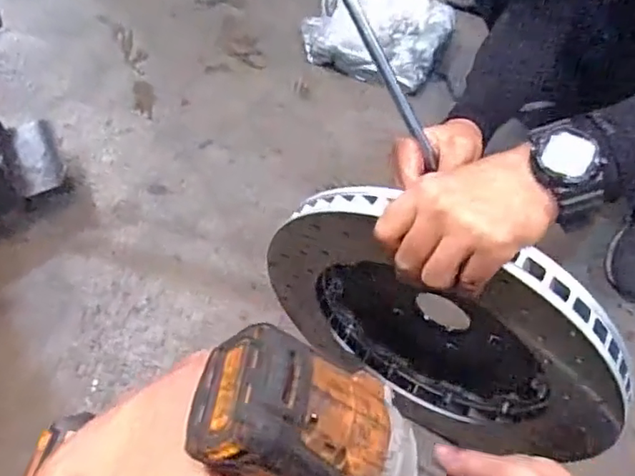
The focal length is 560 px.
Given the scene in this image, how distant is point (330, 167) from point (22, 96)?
0.563 meters

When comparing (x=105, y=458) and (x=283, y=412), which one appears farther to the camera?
(x=105, y=458)

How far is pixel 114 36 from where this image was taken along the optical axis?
113.5cm

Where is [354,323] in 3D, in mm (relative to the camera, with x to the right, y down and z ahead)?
(44, 101, 665)

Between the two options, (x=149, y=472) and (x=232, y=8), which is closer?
(x=149, y=472)

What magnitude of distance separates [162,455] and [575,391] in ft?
1.137

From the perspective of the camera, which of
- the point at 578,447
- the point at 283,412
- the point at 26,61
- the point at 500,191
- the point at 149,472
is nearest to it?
the point at 283,412

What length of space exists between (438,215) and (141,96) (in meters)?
0.804

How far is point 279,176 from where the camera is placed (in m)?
0.947

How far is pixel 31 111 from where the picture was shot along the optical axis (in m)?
0.993

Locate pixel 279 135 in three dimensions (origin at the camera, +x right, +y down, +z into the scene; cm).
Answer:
(-6.6, -18.1, 99.2)

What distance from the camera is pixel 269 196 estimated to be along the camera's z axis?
0.919m

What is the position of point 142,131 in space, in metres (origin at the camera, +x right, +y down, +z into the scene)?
(-0.306, -0.188, 0.997)

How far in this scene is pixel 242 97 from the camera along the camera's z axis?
1042 millimetres

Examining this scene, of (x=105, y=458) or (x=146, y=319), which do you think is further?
(x=146, y=319)

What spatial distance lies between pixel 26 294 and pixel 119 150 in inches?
11.13

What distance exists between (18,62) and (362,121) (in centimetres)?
65.2

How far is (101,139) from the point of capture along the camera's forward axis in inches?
38.59

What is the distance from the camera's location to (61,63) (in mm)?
1081

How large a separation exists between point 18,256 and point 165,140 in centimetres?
29.8

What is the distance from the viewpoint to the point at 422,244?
1.346ft

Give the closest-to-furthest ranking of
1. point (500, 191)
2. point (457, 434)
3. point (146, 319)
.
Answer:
1. point (500, 191)
2. point (457, 434)
3. point (146, 319)

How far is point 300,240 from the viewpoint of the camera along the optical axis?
22.57 inches
